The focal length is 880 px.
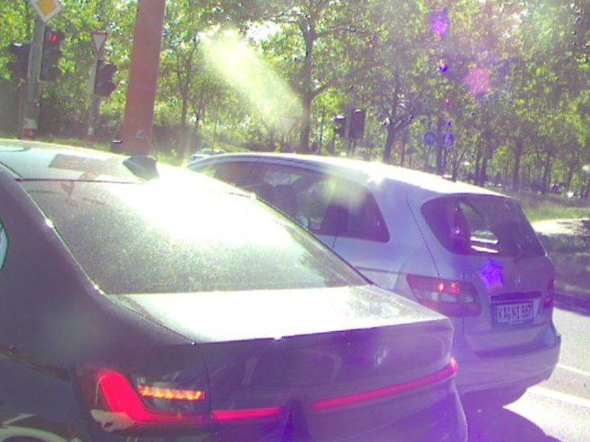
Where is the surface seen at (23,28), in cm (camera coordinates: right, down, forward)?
(-1260, -889, 4470)

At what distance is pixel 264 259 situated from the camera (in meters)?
3.20

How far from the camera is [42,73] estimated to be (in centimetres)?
1440

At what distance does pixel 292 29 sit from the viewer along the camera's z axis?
40.1 m

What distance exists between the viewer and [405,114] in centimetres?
4513

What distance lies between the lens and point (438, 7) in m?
33.7

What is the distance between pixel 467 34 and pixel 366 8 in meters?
4.12

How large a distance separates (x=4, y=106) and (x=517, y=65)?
2416 inches

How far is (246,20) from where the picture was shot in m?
34.0

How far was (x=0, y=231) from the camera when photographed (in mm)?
2890

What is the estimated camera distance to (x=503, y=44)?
30.3 meters

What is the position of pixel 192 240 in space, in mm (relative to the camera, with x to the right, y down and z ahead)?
(-337, 61, 3189)

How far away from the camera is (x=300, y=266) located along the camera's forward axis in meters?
3.13

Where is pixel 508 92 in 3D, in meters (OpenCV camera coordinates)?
(7.41, -4.28, 29.74)

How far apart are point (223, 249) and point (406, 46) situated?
31.9 m
